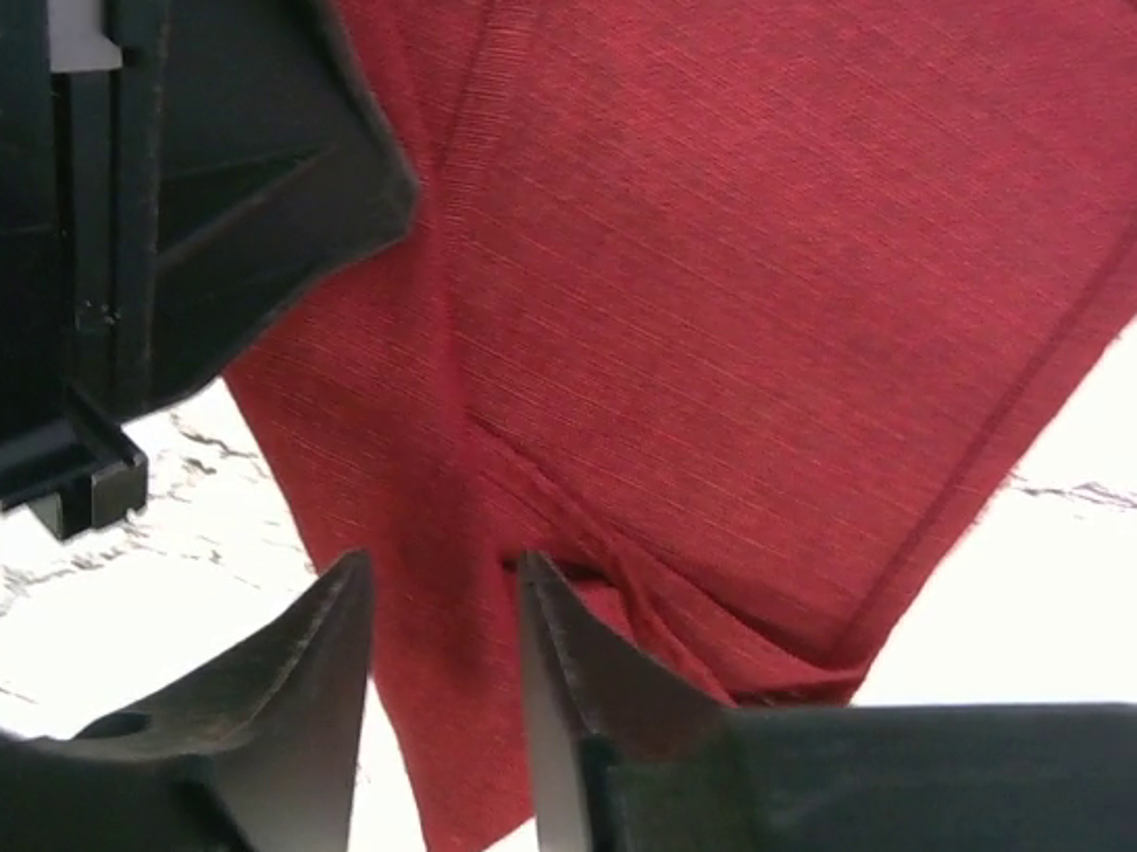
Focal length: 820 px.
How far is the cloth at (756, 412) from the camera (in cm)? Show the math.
Physical span ≈ 20.1 cm
Endpoints: (246, 412), (1054, 412)
Span in pixels = 1054 − 246 = 808 px
Depth = focal length × physical span / span in pixels = 820 × 20.1 / 808 = 20.4 cm
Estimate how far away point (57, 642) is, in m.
0.207
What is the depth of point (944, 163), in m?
0.182
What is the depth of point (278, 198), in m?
0.125
